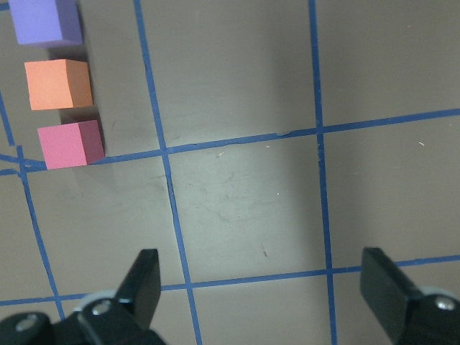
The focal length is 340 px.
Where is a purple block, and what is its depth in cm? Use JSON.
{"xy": [45, 23], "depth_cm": 42.6}
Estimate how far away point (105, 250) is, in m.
0.569
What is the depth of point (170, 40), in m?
0.480
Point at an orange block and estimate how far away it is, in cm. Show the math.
Pixel: (58, 83)
Endpoints: (56, 59), (60, 107)
Size in pixels = √((60 - 56)² + (107 - 59)²) = 48 px
Actual size ≈ 6.2 cm
Depth = focal length · actual size / size in pixels = 340 · 6.2 / 48 = 43.9 cm
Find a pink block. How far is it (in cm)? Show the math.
Pixel: (72, 144)
Endpoints: (68, 123), (74, 166)
Size in pixels = √((74 - 68)² + (166 - 123)²) = 43 px
Actual size ≈ 6.0 cm
Depth = focal length · actual size / size in pixels = 340 · 6.0 / 43 = 47.4 cm
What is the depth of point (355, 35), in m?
0.468
